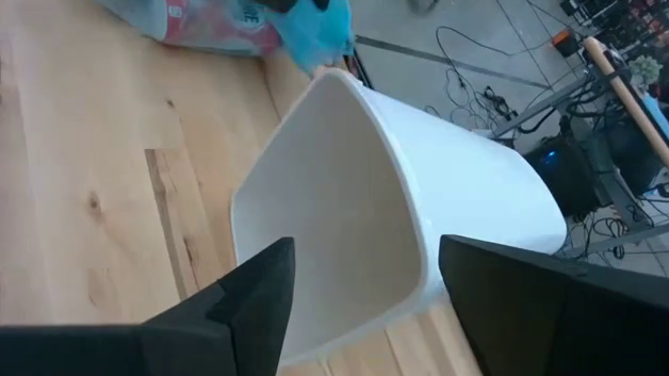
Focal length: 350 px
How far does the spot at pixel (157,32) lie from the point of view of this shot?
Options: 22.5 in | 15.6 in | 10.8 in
15.6 in
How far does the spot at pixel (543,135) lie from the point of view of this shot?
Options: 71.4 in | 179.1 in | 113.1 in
113.1 in
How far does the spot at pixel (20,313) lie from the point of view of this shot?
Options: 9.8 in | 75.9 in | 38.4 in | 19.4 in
9.8 in
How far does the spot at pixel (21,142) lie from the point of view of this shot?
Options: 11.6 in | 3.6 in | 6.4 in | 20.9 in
11.6 in
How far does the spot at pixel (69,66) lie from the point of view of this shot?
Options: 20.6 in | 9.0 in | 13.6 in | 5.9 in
13.6 in
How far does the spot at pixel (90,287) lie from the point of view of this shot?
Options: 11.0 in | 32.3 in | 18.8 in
11.0 in
